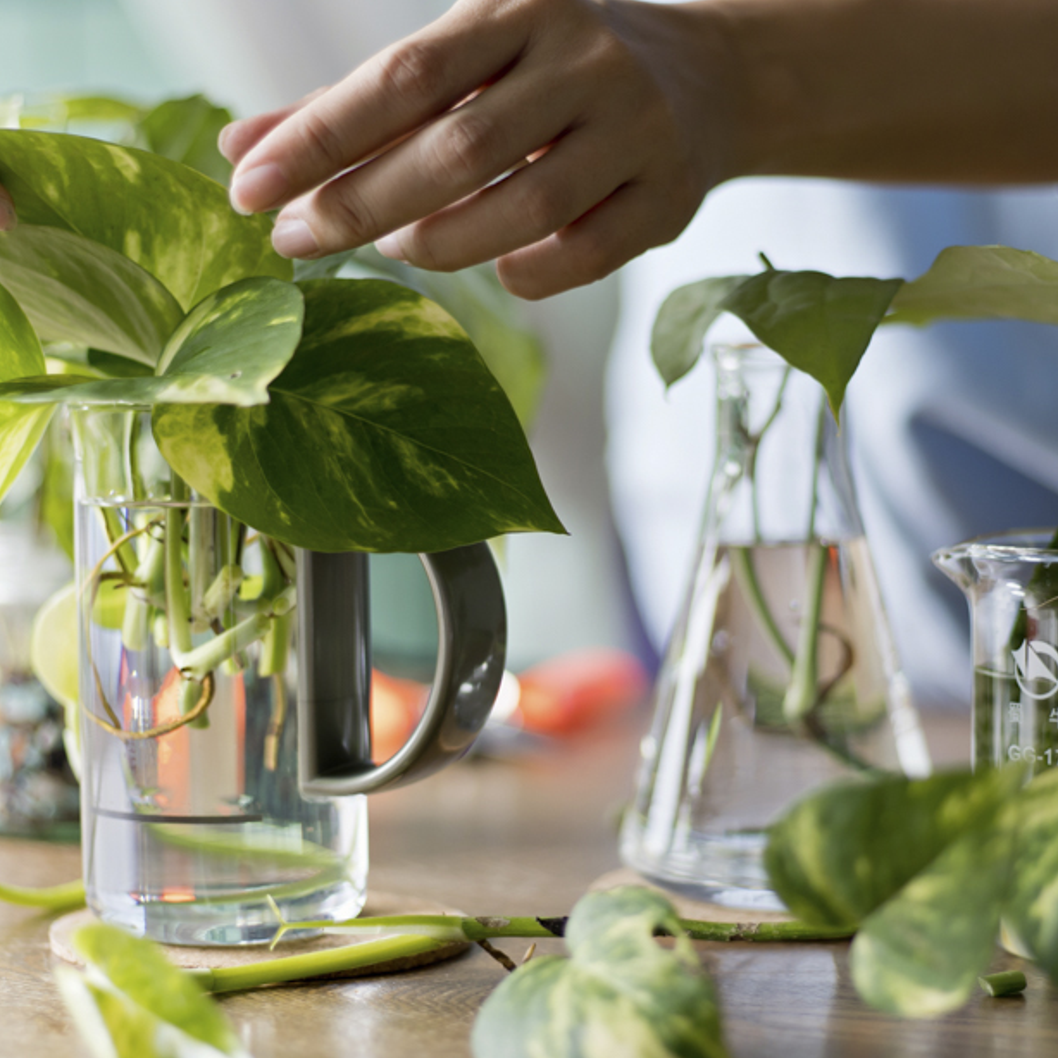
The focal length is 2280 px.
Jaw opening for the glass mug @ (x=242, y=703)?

0.102 metres

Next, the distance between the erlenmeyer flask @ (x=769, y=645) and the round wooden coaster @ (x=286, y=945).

0.150 metres

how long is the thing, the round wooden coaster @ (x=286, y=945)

0.097 metres

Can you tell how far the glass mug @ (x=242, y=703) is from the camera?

0.531 metres

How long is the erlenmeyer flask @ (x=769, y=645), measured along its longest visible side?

0.141 metres

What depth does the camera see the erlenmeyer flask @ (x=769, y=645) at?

0.601 metres

